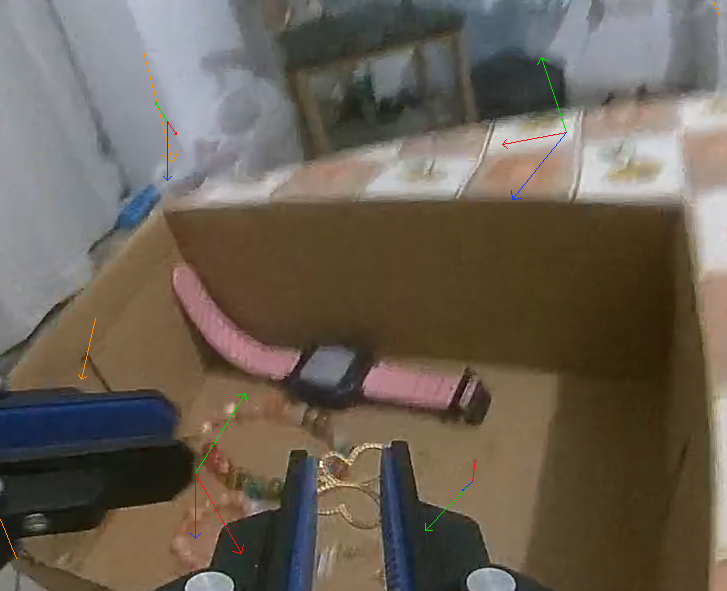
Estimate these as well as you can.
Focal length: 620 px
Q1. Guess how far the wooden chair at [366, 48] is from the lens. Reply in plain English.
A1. From the look of it, the wooden chair at [366, 48] is 119.0 cm from the camera.

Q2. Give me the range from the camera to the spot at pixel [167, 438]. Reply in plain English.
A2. Looking through the camera, the spot at pixel [167, 438] is about 14.0 cm away.

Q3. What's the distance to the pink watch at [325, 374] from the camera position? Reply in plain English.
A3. In this image, the depth of the pink watch at [325, 374] is roughly 35.7 cm.

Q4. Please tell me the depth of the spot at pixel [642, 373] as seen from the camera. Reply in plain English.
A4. The camera's distance to the spot at pixel [642, 373] comes out to 31.9 cm.

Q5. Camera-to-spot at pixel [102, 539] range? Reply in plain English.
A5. Looking through the camera, the spot at pixel [102, 539] is about 31.1 cm away.

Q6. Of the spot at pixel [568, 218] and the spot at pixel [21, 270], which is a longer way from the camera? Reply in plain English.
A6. When the spot at pixel [568, 218] and the spot at pixel [21, 270] are compared by camera distance, the farther is the spot at pixel [21, 270].

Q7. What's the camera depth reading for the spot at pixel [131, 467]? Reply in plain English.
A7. The spot at pixel [131, 467] sits 12.8 cm from the camera.

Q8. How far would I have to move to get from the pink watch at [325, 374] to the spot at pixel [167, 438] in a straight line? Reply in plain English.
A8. A string stretched from the pink watch at [325, 374] to the spot at pixel [167, 438] would measure 21.8 cm.

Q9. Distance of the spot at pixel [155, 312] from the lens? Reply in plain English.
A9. The spot at pixel [155, 312] lies at roughly 36.1 cm from the camera.

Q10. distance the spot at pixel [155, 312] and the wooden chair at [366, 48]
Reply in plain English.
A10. The segment joining the spot at pixel [155, 312] and the wooden chair at [366, 48] has a length of 98.1 cm.

